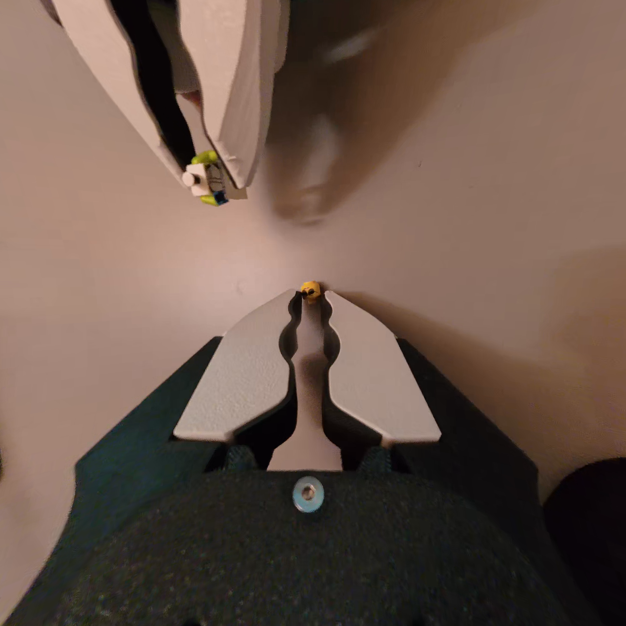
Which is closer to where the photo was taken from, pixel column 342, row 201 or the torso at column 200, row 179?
The torso at column 200, row 179 is nearer the lens.
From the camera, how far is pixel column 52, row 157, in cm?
Its depth is about 18.4 cm.
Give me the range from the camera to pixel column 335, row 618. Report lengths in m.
0.036 m.
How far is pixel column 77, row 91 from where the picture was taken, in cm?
It's 17.4 cm away.
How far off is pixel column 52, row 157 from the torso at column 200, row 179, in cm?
About 16.9 cm.
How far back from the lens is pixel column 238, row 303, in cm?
Its depth is about 16.1 cm.
